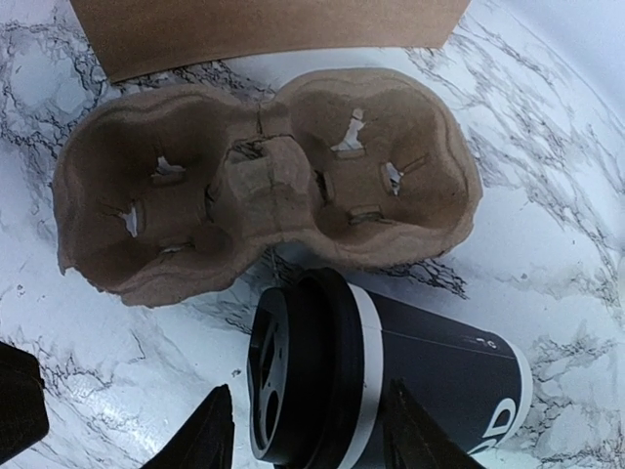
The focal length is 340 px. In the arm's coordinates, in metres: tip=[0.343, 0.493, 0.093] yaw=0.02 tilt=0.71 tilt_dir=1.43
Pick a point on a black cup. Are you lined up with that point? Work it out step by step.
Black cup: pixel (330, 344)
Going straight down, the gripper lands at: (308, 402)
Offset right in the image ≈ 0.006 m
Offset up in the image ≈ 0.018 m
Image right, in the arm's axes = (cos(yaw), sin(yaw)) = (cos(0.02), sin(0.02)) = (1.000, 0.020)
Image up, in the arm's axes = (-sin(yaw), cos(yaw)) = (-0.020, 1.000)
Move = offset right × image right + offset up × image up = 0.006 × (1.000, 0.020) + 0.018 × (-0.020, 1.000) = (0.006, 0.018) m
New position = tip + move = (0.343, 0.493) + (0.006, 0.018) = (0.349, 0.511) m
Length of the move = √(0.006² + 0.018²) = 0.019 m
Lined up (within 0.02 m)? 0.019 < 0.02, so yes
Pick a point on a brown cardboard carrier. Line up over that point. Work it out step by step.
Brown cardboard carrier: pixel (257, 176)
Going straight down, the gripper lands at: (308, 402)
Offset right in the image ≈ -0.016 m
Offset up in the image ≈ 0.084 m
Image right, in the arm's axes = (cos(yaw), sin(yaw)) = (cos(0.02), sin(0.02)) = (1.000, 0.020)
Image up, in the arm's axes = (-sin(yaw), cos(yaw)) = (-0.020, 1.000)
Move = offset right × image right + offset up × image up = -0.016 × (1.000, 0.020) + 0.084 × (-0.020, 1.000) = (-0.018, 0.084) m
New position = tip + move = (0.343, 0.493) + (-0.018, 0.084) = (0.325, 0.577) m
Length of the move = √((-0.018)² + 0.084²) = 0.086 m
Lined up before moving (within 0.02 m)? 0.086 ≥ 0.02, so no
